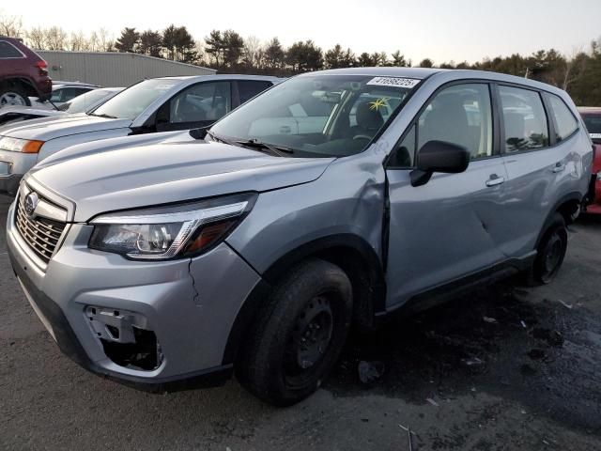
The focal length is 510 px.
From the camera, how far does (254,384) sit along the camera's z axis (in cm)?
238

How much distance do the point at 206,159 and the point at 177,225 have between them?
0.70 metres

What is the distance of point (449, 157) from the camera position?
2693 millimetres

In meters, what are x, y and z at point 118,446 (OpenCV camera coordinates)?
(-0.81, 0.98, 2.27)

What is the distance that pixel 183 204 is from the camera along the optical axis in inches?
82.7

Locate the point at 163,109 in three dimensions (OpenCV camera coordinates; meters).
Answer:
(-1.57, -1.33, 5.88)

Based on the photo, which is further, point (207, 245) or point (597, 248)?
point (597, 248)

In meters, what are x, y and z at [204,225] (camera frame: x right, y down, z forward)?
(-0.39, 0.00, 2.07)

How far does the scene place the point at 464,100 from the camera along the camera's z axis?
338 cm

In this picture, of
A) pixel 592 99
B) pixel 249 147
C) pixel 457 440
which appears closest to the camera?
pixel 457 440

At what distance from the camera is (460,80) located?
3.32 m

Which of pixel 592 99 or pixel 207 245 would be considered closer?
pixel 207 245

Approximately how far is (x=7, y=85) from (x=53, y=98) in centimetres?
302

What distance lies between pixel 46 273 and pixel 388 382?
1887 millimetres

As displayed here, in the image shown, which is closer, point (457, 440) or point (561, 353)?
point (457, 440)

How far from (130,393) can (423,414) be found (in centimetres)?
153

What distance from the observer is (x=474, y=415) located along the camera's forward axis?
2.68 m

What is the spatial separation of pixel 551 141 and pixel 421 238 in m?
1.97

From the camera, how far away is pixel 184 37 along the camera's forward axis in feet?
198

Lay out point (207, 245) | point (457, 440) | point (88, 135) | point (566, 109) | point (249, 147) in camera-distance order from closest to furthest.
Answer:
point (207, 245), point (457, 440), point (249, 147), point (566, 109), point (88, 135)

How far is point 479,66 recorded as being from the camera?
181 ft

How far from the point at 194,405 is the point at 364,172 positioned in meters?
1.48

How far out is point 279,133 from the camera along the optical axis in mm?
3215
